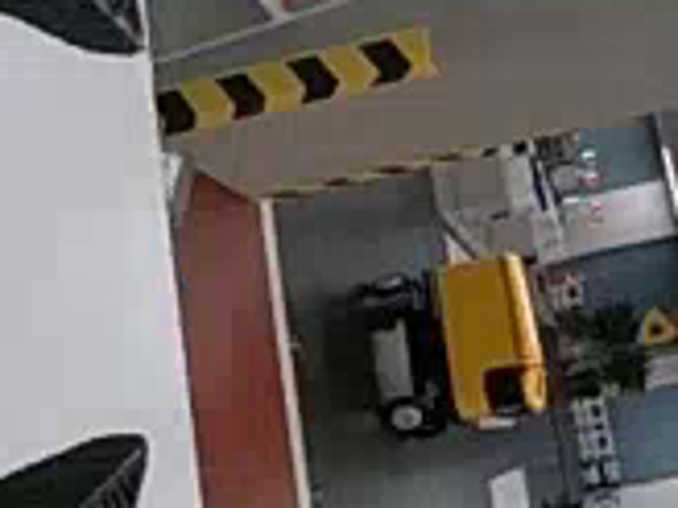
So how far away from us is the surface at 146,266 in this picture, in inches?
Depth: 24.0 in.

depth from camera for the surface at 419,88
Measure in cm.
Maybe 237.2 cm.

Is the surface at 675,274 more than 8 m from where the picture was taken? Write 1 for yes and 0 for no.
1

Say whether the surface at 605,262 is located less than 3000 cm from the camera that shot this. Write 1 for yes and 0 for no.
1

